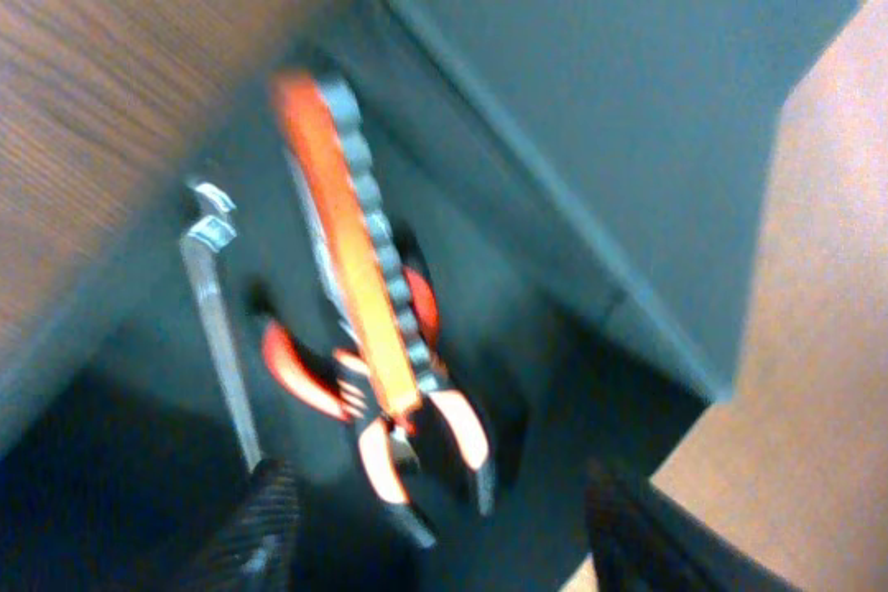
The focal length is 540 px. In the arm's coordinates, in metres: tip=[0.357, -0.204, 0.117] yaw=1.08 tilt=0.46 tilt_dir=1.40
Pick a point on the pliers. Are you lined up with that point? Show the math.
Pliers: pixel (393, 410)
Spot straight below the gripper: (300, 289)
Error right in the picture ≈ 0.023 m
Error up in the picture ≈ -0.037 m
Picture right, in the arm's axes = (cos(yaw), sin(yaw)) = (cos(1.08), sin(1.08)) = (0.471, 0.882)
Picture up, in the arm's axes = (-sin(yaw), cos(yaw)) = (-0.882, 0.471)
Move = error right · picture right + error up · picture up = 0.023 · (0.471, 0.882) + (-0.037) · (-0.882, 0.471) = (0.043, 0.003) m
Goal = tip + move = (0.357, -0.204) + (0.043, 0.003) = (0.400, -0.201) m
Distance to move = √(0.043² + 0.003²) = 0.043 m
Lined up (within 0.02 m)? 0.043 ≥ 0.02, so no
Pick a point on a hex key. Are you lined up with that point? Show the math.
Hex key: pixel (221, 329)
Spot straight below the gripper: (300, 289)
Error right in the picture ≈ -0.031 m
Error up in the picture ≈ -0.011 m
Picture right, in the arm's axes = (cos(yaw), sin(yaw)) = (cos(1.08), sin(1.08)) = (0.471, 0.882)
Picture up, in the arm's axes = (-sin(yaw), cos(yaw)) = (-0.882, 0.471)
Move = error right · picture right + error up · picture up = -0.031 · (0.471, 0.882) + (-0.011) · (-0.882, 0.471) = (-0.005, -0.033) m
Goal = tip + move = (0.357, -0.204) + (-0.005, -0.033) = (0.352, -0.237) m
Distance to move = √((-0.005)² + (-0.033)²) = 0.033 m
Lined up (within 0.02 m)? 0.033 ≥ 0.02, so no
